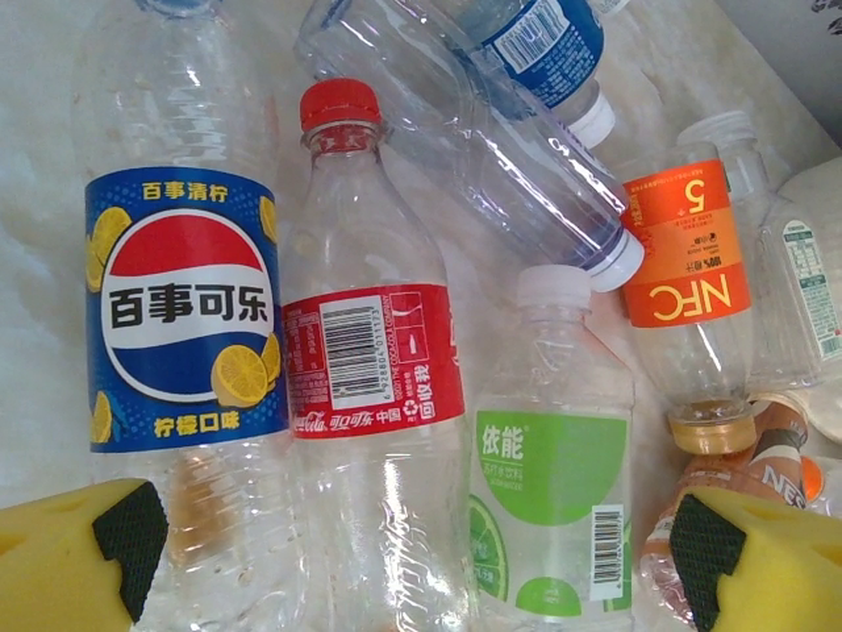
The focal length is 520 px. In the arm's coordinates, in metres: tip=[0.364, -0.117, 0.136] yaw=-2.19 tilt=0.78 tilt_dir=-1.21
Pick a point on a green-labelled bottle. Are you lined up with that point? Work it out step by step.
Green-labelled bottle: pixel (546, 481)
Where the gripper would land, going straight down: (296, 467)
Error right in the image: about 0.093 m
Error up in the image: about -0.008 m
Image right, in the arm's axes = (cos(yaw), sin(yaw)) = (cos(-2.19), sin(-2.19)) = (-0.580, -0.814)
Image up, in the arm's axes = (-sin(yaw), cos(yaw)) = (0.814, -0.580)
Move = error right * image right + error up * image up = 0.093 * (-0.580, -0.814) + (-0.008) * (0.814, -0.580) = (-0.060, -0.071) m
Target = tip + move = (0.364, -0.117) + (-0.060, -0.071) = (0.304, -0.188) m
Length of the move = sqrt((-0.060)^2 + (-0.071)^2) = 0.093 m
Lined up (within 0.02 m)? 0.093 >= 0.02, so no
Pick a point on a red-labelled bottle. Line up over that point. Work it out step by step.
Red-labelled bottle: pixel (375, 362)
Where the gripper would land, going straight down: (296, 467)
Error right in the image: about 0.019 m
Error up in the image: about 0.032 m
Image right, in the arm's axes = (cos(yaw), sin(yaw)) = (cos(-2.19), sin(-2.19)) = (-0.580, -0.814)
Image up, in the arm's axes = (-sin(yaw), cos(yaw)) = (0.814, -0.580)
Move = error right * image right + error up * image up = 0.019 * (-0.580, -0.814) + 0.032 * (0.814, -0.580) = (0.015, -0.034) m
Target = tip + move = (0.364, -0.117) + (0.015, -0.034) = (0.379, -0.151) m
Length of the move = sqrt(0.015^2 + (-0.034)^2) = 0.037 m
Lined up before the move (within 0.02 m)? 0.037 >= 0.02, so no
